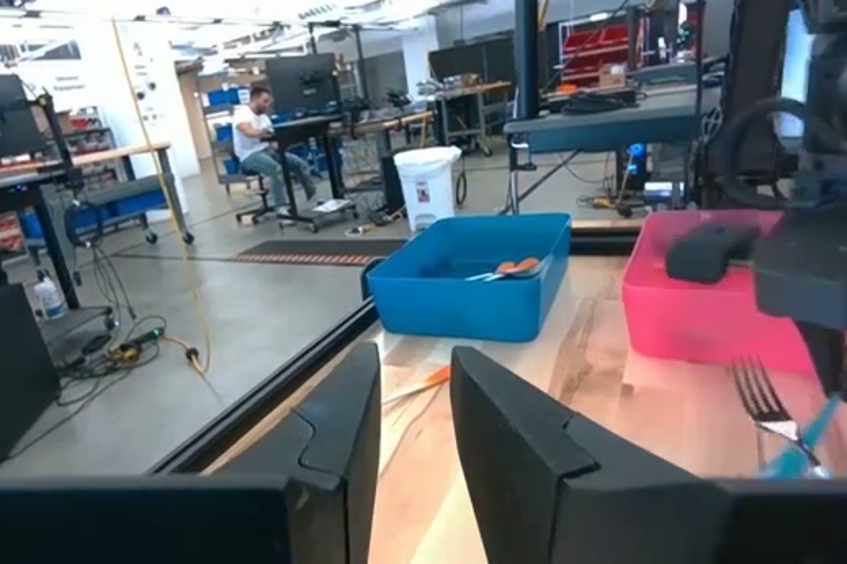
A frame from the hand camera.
### how much the gripper must go left-right, up-down and front-back for touching the silver fork? Reply in plain English.
27.3 centimeters to the right, 16.0 centimeters down and 22.9 centimeters forward from the fingertips.

